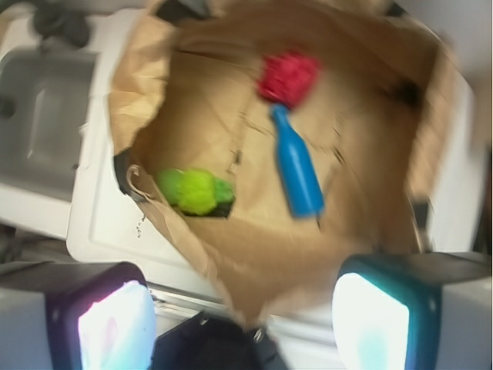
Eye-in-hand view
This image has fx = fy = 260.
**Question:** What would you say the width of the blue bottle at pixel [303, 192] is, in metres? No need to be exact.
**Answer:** 0.03

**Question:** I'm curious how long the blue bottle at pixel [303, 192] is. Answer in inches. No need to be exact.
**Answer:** 4

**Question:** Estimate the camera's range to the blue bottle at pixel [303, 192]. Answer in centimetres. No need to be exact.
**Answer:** 24

